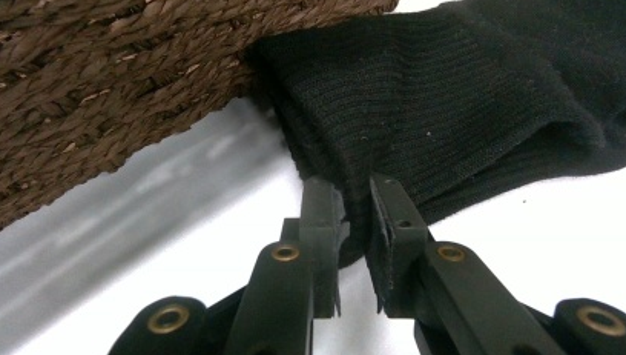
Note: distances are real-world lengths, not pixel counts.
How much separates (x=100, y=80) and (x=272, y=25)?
0.169 feet

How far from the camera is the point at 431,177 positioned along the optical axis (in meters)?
0.098

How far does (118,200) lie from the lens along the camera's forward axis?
4.29 inches

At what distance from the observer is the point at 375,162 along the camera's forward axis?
9.5 centimetres

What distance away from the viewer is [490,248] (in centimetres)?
12.0

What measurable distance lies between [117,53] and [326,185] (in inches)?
2.41

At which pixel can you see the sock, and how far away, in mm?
[453,94], 112 mm

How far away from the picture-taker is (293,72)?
0.095 meters

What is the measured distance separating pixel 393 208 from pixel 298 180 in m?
0.049

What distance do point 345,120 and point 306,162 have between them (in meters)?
0.019

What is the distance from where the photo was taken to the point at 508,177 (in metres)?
0.109

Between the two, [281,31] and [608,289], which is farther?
[608,289]

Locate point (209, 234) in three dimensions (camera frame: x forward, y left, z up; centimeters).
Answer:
(10.9, 3.4, -1.9)

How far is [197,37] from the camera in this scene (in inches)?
3.68

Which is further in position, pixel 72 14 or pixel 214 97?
pixel 214 97

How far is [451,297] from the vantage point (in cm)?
5.7

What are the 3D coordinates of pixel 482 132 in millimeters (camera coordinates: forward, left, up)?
(105, -54, 14)
